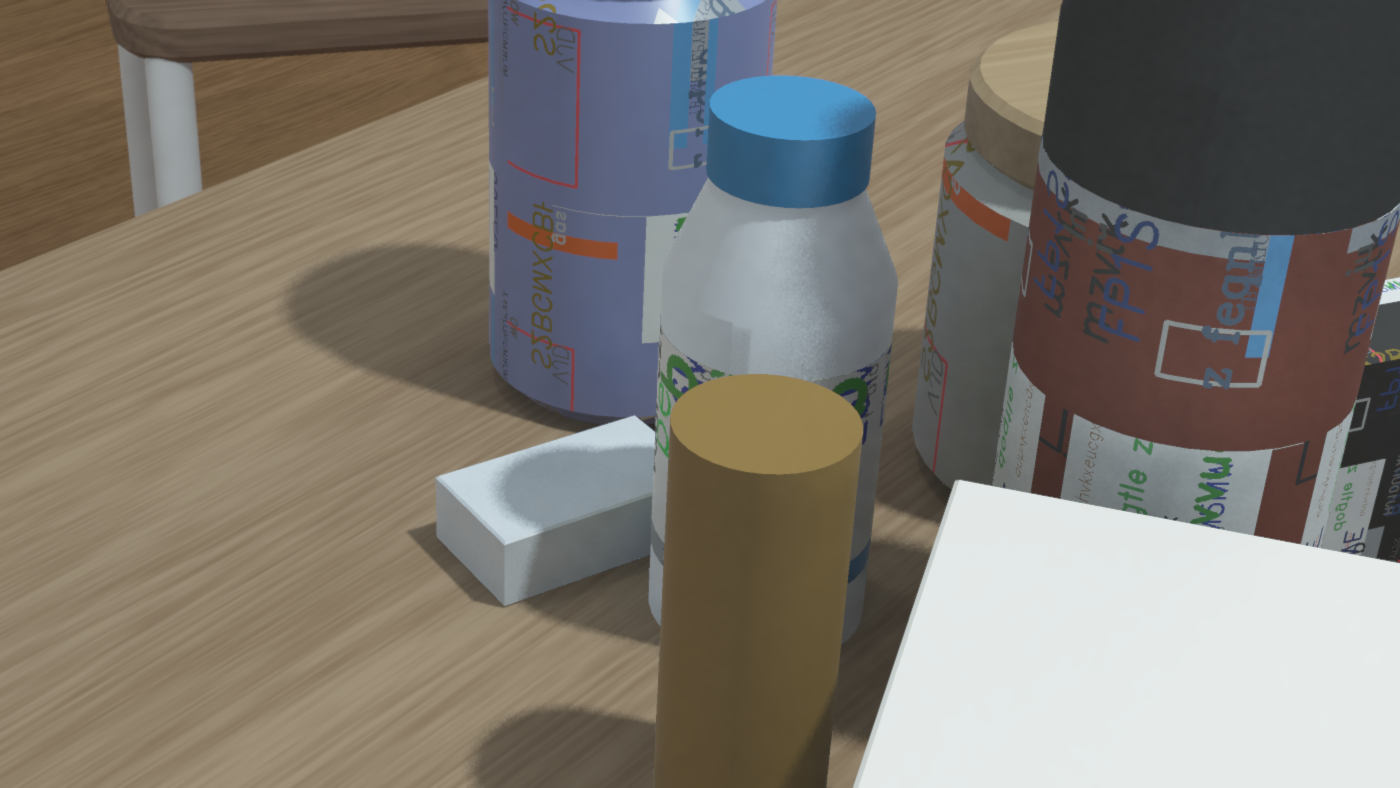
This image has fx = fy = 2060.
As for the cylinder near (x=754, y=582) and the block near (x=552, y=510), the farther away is the block.
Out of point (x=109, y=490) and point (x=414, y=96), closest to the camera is point (x=109, y=490).
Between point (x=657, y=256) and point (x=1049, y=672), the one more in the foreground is point (x=1049, y=672).
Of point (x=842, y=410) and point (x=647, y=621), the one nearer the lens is point (x=842, y=410).
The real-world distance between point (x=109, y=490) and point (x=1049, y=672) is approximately 24 centimetres.
